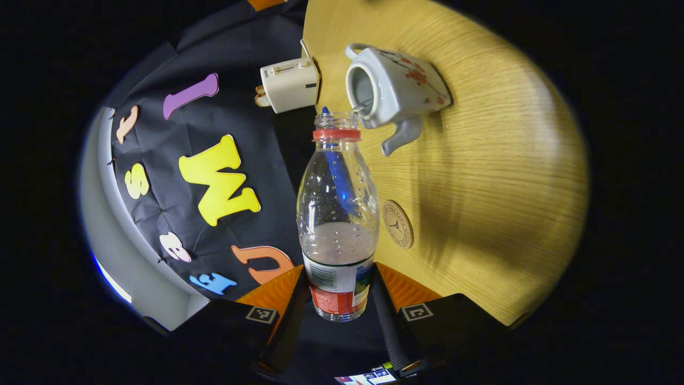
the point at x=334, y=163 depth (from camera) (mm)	94
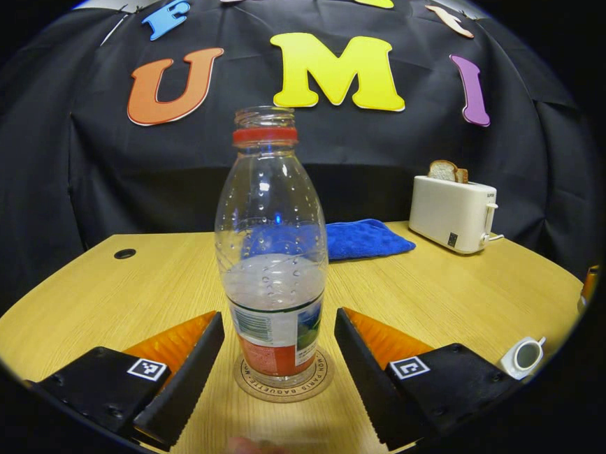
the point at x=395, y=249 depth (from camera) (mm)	392
